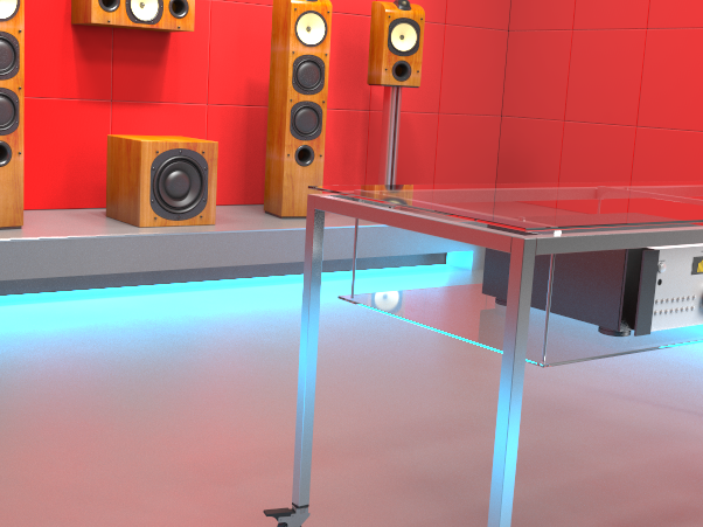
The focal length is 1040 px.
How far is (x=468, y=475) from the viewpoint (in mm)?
2415

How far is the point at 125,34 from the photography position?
4.75 metres

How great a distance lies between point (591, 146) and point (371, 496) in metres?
3.85

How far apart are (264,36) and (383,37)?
2.04 feet

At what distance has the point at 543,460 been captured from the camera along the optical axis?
2.54m

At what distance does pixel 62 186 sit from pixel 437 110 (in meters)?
2.26

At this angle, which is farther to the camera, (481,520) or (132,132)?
(132,132)

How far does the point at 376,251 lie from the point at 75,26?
1698mm

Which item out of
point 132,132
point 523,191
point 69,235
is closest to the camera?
point 523,191

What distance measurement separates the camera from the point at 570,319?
6.19 feet

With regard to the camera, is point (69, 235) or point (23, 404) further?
point (69, 235)

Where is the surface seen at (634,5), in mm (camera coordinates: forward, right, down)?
(5427, 1472, -1342)

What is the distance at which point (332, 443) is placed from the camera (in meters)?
2.57

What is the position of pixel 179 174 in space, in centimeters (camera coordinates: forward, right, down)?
(435, -73, -37)

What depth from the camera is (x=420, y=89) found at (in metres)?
5.84

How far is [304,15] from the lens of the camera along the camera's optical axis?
4.69m

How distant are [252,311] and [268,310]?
0.07m

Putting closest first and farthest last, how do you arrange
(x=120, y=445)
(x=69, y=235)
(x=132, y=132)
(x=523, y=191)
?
(x=523, y=191), (x=120, y=445), (x=69, y=235), (x=132, y=132)

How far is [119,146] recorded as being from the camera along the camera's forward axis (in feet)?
14.4

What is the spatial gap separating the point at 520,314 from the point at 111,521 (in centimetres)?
100

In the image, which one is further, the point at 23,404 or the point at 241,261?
the point at 241,261

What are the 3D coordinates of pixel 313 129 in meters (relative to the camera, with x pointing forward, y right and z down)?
(4.81, -0.18, -0.62)

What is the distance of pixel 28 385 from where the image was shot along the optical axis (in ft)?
9.48
